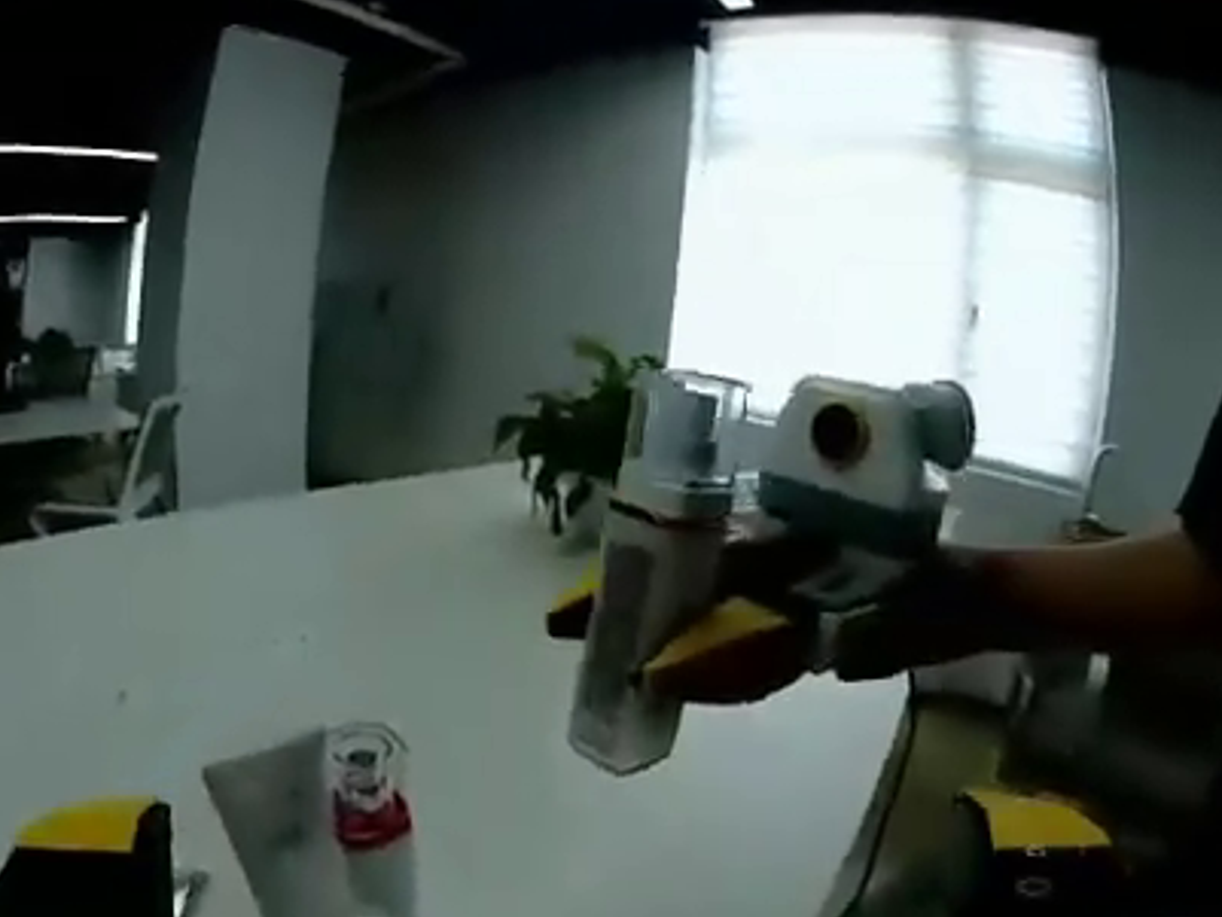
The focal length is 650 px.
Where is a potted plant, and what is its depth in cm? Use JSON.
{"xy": [568, 440], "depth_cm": 111.1}
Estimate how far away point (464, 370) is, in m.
3.244
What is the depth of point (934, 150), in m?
1.867
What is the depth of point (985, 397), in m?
1.961
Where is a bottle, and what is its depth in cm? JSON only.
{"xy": [668, 507], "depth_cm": 16.7}
